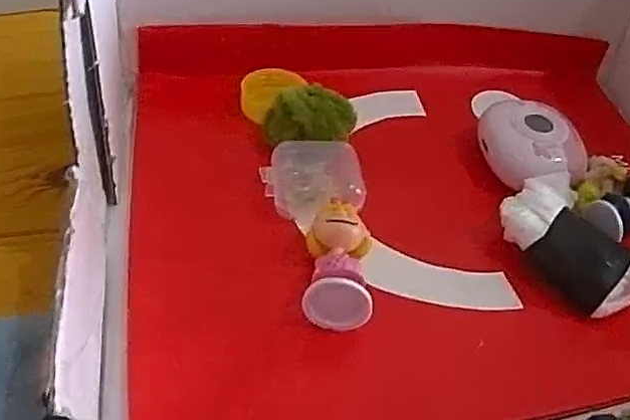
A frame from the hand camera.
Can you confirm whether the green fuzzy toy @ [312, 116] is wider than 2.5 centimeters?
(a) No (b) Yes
(b) Yes

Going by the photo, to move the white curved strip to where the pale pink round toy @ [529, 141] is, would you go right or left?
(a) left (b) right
(b) right

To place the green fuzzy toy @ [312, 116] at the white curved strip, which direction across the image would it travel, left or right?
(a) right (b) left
(a) right

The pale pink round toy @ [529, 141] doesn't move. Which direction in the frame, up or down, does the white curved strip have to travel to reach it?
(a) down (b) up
(b) up

